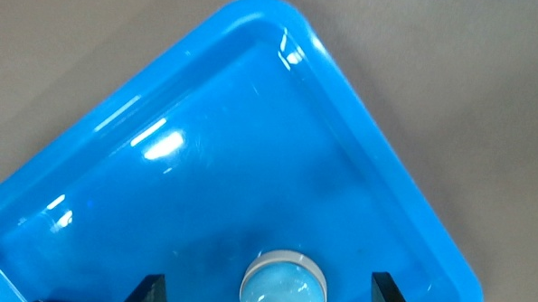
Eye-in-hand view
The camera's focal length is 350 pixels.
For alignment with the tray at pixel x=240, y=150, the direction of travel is left.
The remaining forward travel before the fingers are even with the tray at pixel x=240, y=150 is 4 inches.
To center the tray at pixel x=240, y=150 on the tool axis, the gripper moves 1 inch to the left and 2 inches up.
